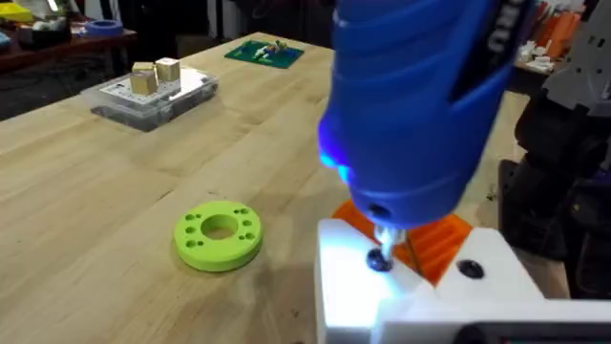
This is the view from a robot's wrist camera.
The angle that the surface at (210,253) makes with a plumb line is 84 degrees.
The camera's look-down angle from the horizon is 35 degrees.
